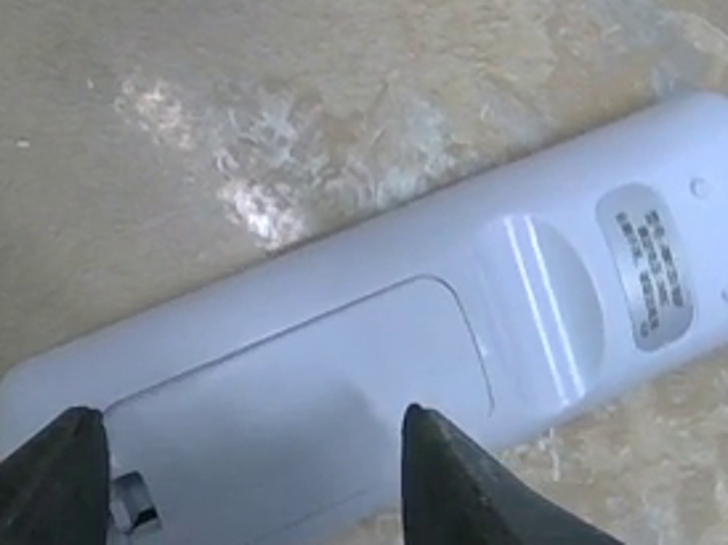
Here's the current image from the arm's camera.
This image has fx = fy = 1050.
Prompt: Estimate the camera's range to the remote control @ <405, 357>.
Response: The depth is 6.5 inches.

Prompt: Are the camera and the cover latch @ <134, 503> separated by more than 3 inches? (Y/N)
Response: Y.

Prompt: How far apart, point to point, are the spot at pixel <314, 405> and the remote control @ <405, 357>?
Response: That's roughly 0.6 inches.

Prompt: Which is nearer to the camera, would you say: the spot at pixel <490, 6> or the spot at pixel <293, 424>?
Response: The spot at pixel <293, 424> is the nearer one.

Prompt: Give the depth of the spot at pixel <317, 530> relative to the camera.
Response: That's 6.4 inches.

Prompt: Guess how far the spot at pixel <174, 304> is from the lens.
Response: Around 6.3 inches.

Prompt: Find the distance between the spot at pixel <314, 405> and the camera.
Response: 6.3 inches, roughly.

